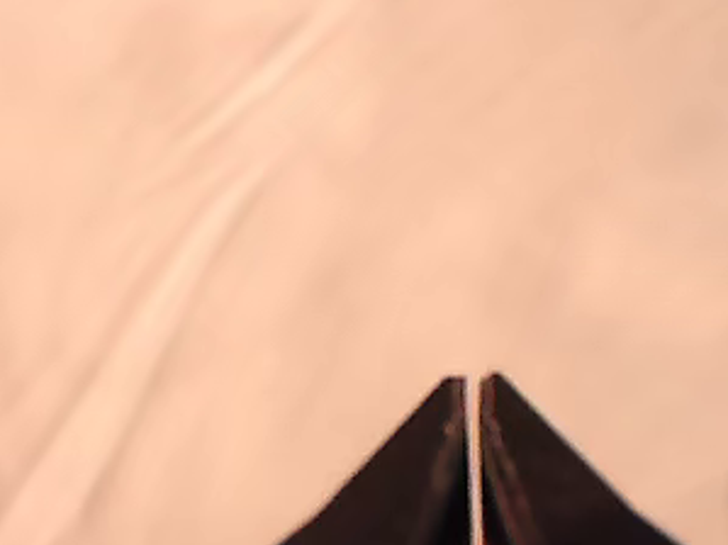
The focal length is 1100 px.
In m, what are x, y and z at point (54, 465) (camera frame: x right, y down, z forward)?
(-0.064, 0.040, 0.237)

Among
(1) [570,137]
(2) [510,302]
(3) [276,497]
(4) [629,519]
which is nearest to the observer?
(4) [629,519]

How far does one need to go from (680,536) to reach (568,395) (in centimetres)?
3.8

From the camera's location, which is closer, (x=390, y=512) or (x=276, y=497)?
(x=390, y=512)

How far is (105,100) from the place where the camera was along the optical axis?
28.5 cm

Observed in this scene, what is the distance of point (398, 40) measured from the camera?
300mm

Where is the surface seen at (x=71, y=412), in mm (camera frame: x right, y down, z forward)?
(-62, 29, 243)

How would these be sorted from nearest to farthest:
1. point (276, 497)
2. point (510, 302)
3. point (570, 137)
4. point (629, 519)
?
1. point (629, 519)
2. point (276, 497)
3. point (510, 302)
4. point (570, 137)

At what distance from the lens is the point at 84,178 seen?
27.2 cm

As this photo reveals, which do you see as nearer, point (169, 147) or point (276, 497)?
point (276, 497)

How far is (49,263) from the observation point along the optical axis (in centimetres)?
26.0

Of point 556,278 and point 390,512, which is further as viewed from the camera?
point 556,278

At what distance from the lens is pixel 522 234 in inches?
10.65

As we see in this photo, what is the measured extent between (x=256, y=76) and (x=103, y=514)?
11.9cm

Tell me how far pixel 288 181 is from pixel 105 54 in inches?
2.49

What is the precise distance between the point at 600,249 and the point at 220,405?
0.099 metres

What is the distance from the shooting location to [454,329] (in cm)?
25.7

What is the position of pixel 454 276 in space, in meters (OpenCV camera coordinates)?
(0.022, 0.001, 0.264)

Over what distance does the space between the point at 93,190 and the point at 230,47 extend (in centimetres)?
5.6

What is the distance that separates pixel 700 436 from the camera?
24.7cm

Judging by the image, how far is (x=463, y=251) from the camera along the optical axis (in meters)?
0.267

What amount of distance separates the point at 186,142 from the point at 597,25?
4.78 inches

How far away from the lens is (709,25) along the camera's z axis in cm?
31.0
